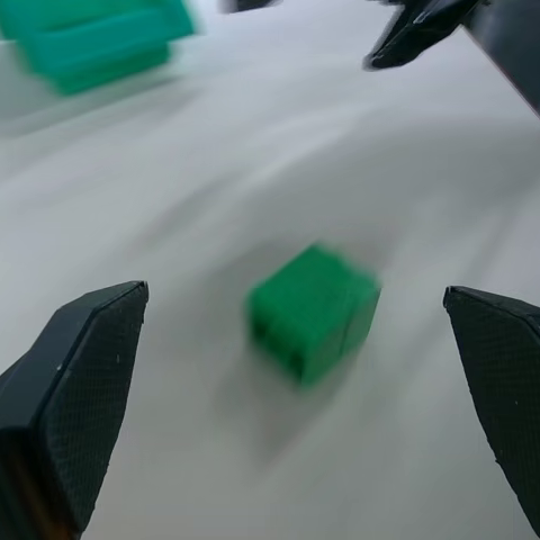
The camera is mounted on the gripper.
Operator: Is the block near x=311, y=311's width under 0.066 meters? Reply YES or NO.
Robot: YES.
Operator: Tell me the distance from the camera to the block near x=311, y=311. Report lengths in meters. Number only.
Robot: 0.156
